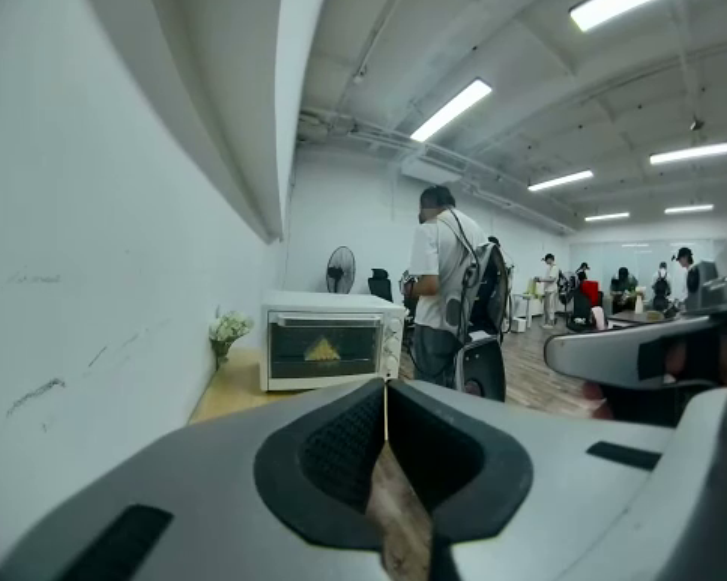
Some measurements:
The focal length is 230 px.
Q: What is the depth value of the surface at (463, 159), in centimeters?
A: 311.3
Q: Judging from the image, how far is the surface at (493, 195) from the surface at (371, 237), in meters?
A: 2.625
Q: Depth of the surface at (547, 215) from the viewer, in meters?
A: 4.327
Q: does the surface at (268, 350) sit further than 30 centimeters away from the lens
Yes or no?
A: Yes.
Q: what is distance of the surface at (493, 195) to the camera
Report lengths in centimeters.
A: 382.3
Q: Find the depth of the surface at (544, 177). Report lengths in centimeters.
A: 349.4
